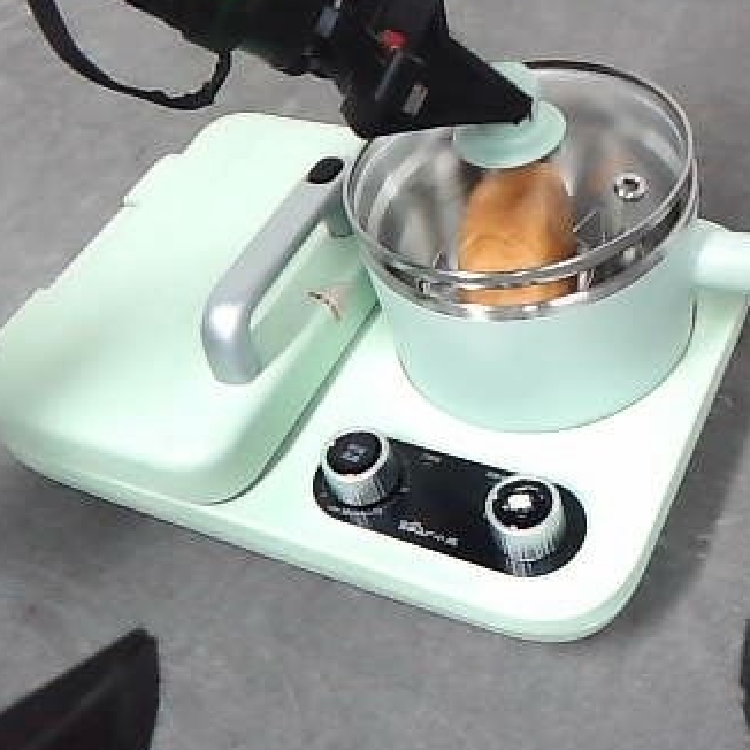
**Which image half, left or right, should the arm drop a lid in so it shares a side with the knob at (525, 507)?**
right

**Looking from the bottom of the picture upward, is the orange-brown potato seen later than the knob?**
yes

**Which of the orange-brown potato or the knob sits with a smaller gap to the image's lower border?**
the knob

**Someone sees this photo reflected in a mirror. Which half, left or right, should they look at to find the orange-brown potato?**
left

